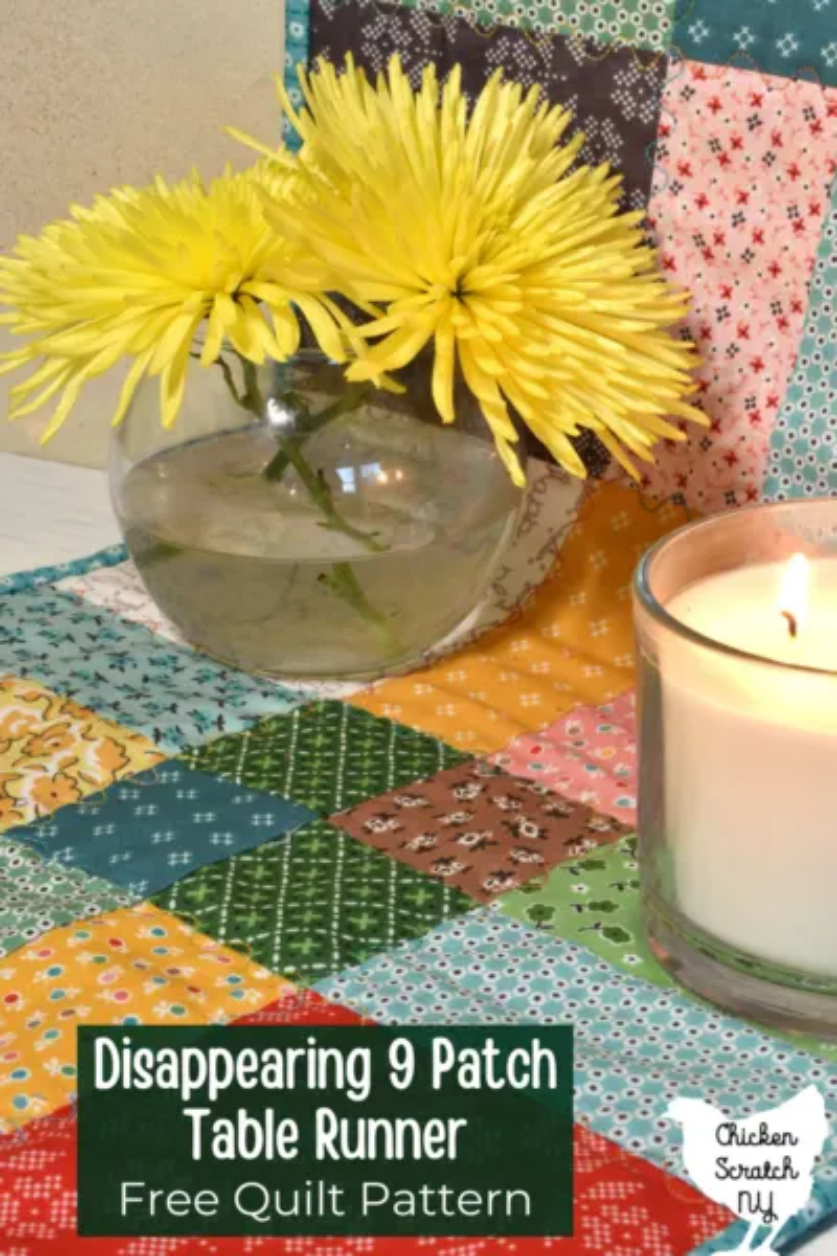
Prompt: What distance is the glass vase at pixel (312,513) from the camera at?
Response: 864mm

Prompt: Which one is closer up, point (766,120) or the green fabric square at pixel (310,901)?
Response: The green fabric square at pixel (310,901)

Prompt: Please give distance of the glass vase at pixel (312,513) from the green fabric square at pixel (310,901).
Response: 139mm

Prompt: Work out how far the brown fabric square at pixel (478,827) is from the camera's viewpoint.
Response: 807mm

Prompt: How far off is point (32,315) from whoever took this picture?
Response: 842mm

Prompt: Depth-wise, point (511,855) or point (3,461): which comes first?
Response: Point (511,855)

